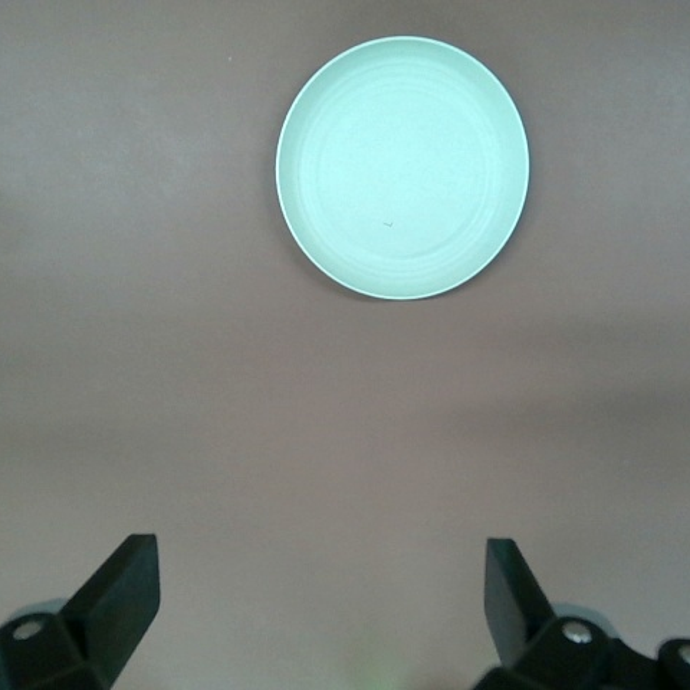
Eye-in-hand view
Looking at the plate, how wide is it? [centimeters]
About 22.9 centimeters across.
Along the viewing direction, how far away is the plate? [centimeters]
Roughly 51.5 centimeters from the viewpoint.
